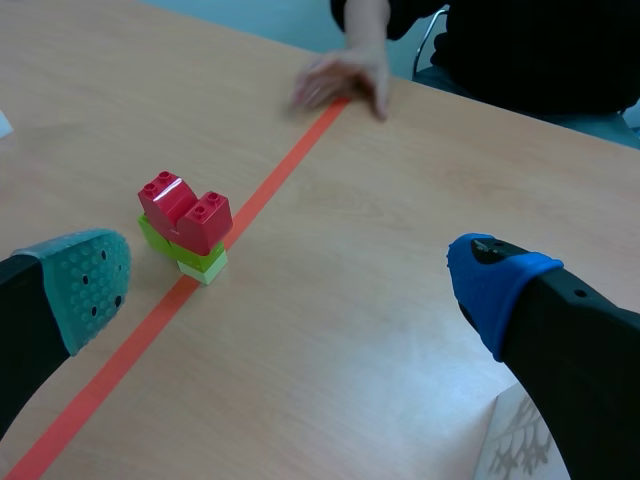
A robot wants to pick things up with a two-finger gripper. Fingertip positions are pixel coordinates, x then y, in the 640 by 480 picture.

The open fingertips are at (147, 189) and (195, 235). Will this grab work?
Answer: No

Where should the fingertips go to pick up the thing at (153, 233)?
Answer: [[133, 223], [242, 208]]

